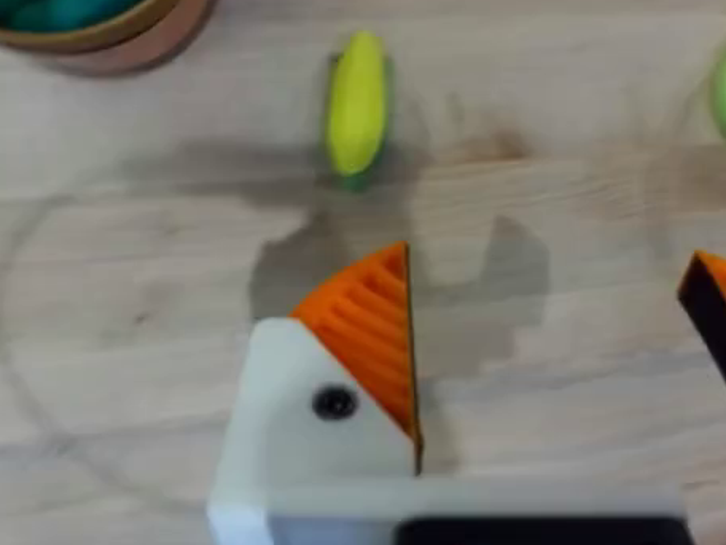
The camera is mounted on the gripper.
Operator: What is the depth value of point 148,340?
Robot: 35.1 centimeters.
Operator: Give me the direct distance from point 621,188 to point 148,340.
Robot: 32.3 centimeters.
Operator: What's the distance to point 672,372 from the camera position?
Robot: 39.6 centimeters.
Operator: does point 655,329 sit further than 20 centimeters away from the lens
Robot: Yep.
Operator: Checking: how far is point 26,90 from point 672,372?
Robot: 44.8 centimeters.
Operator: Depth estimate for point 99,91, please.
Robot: 35.0 centimeters.
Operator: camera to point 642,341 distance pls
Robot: 39.3 centimeters.
